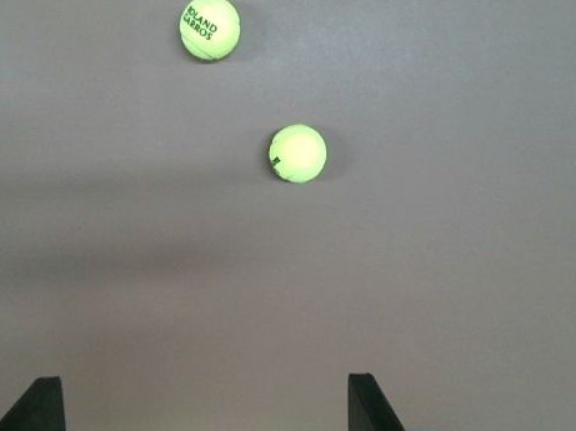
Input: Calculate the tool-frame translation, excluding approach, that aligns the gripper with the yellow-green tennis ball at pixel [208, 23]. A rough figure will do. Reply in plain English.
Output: To center the yellow-green tennis ball at pixel [208, 23] on the tool axis, the gripper moves 1 inch left and 8 inches up.
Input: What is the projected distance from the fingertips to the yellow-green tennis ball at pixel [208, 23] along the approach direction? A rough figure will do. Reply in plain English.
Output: The approach depth from the fingertips to the yellow-green tennis ball at pixel [208, 23] is about 15 inches.
